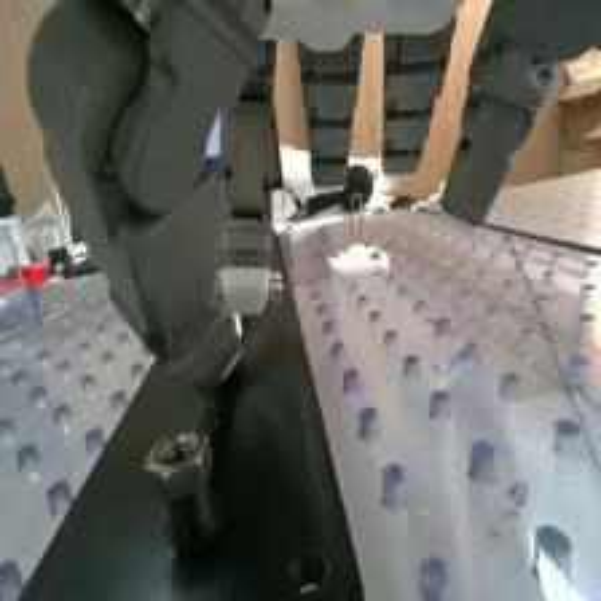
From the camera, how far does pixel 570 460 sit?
0.299 ft

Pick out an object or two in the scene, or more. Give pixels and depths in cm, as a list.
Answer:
- bar (275,444): 10.4 cm

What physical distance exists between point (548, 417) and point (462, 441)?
26 millimetres

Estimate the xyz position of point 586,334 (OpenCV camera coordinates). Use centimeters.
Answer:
(10.8, 1.0, 14.0)

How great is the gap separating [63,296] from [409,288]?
343 millimetres

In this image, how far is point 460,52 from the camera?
8.543ft

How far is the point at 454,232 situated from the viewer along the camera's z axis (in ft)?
1.058

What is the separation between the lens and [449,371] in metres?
0.134

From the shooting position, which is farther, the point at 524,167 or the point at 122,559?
the point at 524,167

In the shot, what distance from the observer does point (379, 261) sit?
261mm

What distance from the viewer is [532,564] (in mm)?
72

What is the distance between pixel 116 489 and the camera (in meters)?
0.099

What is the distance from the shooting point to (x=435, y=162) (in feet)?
8.978

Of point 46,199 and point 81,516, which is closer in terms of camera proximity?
point 81,516

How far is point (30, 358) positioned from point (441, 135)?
2.904 m

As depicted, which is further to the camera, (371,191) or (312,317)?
(371,191)

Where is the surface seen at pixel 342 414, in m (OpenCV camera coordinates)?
(0.013, 0.029, 0.124)
